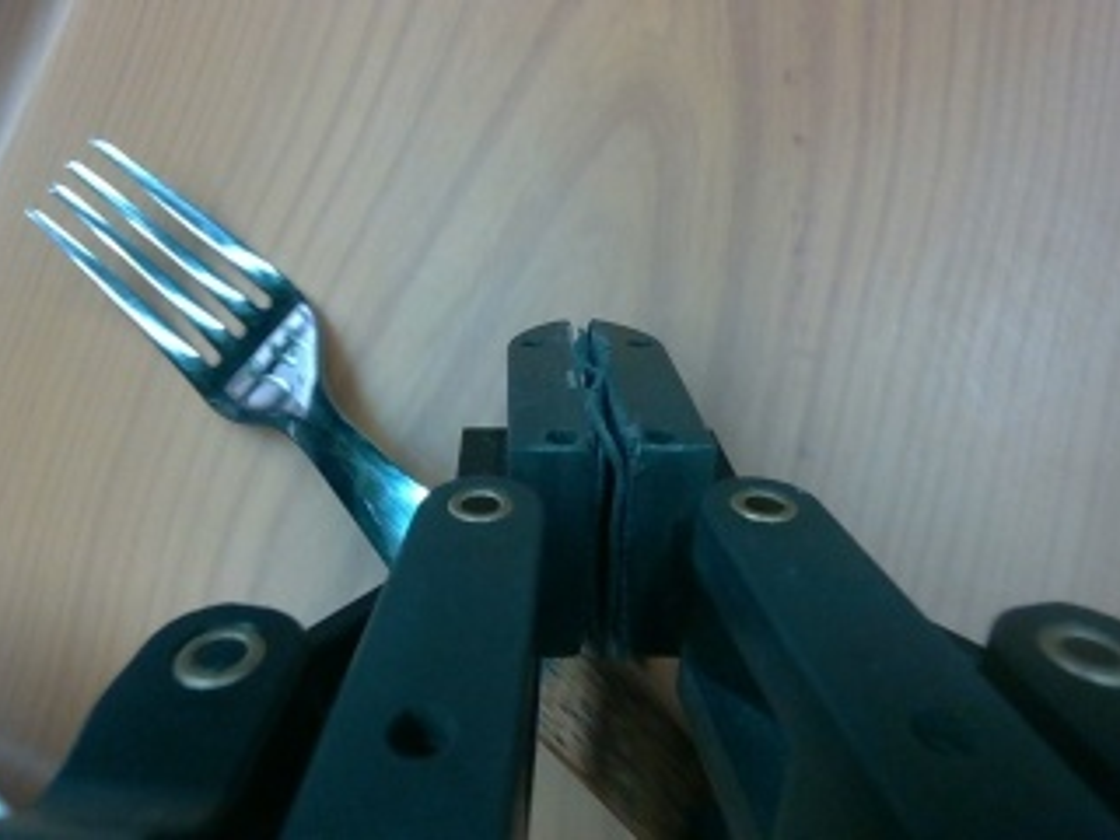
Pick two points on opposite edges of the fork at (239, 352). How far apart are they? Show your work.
True size ≈ 2.4 cm
Edges: (200, 392), (299, 293)
Size in pixels = √((299 − 200)² + (392 − 293)²) = 140 px
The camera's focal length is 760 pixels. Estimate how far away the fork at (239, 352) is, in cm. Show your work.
Distance from the camera = focal length × true size / size in pixels = 760 × 2.4 / 140 = 13.0 cm
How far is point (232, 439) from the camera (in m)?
0.127
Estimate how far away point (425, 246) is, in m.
0.127
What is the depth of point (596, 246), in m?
0.119
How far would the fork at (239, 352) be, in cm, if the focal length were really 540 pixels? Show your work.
Distance from the camera = focal length × true size / size in pixels = 540 × 2.4 / 140 = 9.3 cm
